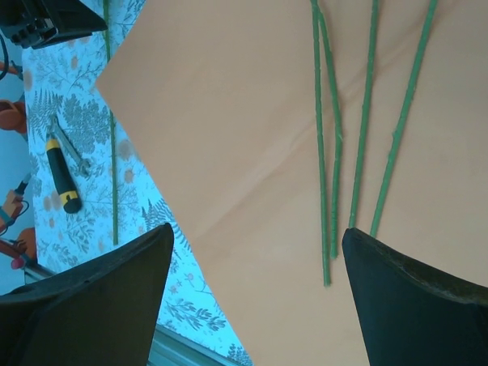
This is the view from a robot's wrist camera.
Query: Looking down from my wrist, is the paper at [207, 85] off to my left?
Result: yes
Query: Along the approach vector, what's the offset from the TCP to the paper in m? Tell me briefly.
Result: About 0.244 m.
